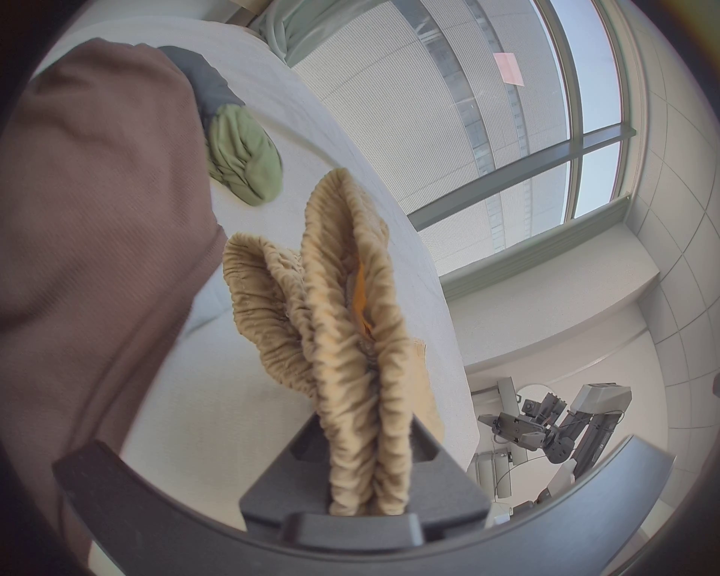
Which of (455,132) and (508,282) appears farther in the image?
(508,282)

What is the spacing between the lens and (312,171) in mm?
329

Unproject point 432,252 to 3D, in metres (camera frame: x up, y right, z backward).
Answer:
(0.331, 0.674, -1.709)

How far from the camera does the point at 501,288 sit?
1837 millimetres

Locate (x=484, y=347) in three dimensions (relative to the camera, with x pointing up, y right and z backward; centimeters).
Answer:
(-60.9, 129.3, -174.5)

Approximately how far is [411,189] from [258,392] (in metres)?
1.505

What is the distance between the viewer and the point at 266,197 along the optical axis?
0.629 ft

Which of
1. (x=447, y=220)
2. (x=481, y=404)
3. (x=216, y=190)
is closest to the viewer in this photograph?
(x=216, y=190)

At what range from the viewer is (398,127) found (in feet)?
3.114

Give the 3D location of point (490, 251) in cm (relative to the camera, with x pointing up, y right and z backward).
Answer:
(37.0, 134.1, -173.0)

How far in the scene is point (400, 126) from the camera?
3.101 ft

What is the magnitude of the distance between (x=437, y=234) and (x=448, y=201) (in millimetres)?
299

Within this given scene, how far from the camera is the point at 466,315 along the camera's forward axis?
1.965 meters

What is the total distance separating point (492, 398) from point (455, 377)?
200.3cm

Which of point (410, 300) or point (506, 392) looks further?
point (506, 392)

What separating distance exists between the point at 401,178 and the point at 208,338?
144.3cm

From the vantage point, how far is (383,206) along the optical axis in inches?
29.36

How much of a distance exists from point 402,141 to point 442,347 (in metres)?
1.192

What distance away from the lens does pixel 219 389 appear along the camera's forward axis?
0.344 ft

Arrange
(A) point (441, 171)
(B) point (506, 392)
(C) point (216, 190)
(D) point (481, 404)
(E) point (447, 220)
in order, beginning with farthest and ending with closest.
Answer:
(D) point (481, 404)
(B) point (506, 392)
(E) point (447, 220)
(A) point (441, 171)
(C) point (216, 190)

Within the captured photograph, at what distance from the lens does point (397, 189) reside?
4.300 ft

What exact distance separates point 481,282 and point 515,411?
1.481 m
